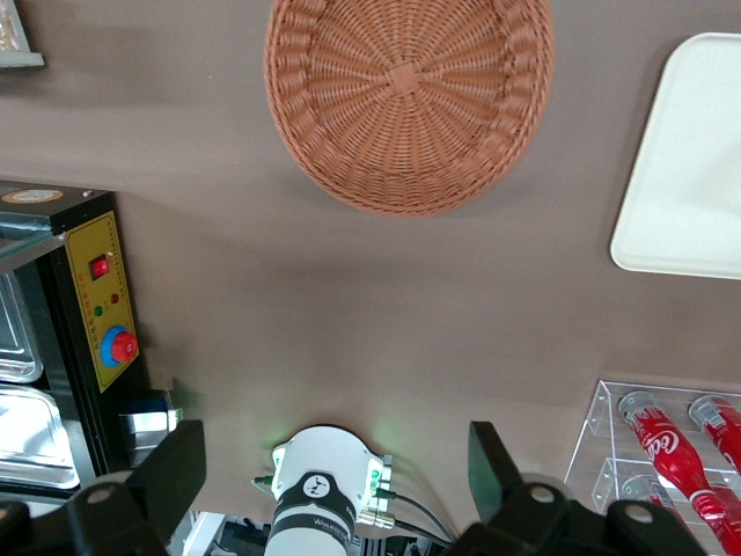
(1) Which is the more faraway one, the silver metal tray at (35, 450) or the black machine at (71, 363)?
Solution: Looking at the silver metal tray at (35, 450) and the black machine at (71, 363), the one further back is the silver metal tray.
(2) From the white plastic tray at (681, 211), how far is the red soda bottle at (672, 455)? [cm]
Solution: The direct distance between the white plastic tray at (681, 211) and the red soda bottle at (672, 455) works out to 30.0 centimeters.
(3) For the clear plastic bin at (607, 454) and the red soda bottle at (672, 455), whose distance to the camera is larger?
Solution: Seen from the camera, of the clear plastic bin at (607, 454) and the red soda bottle at (672, 455) the further one is the clear plastic bin.
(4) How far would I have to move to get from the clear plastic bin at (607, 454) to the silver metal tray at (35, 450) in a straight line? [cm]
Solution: The 3D distance between the clear plastic bin at (607, 454) and the silver metal tray at (35, 450) comes to 89.0 centimeters.
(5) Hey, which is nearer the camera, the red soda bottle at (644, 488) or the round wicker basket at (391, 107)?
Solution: For the red soda bottle at (644, 488) versus the round wicker basket at (391, 107), closer to the camera is the round wicker basket.
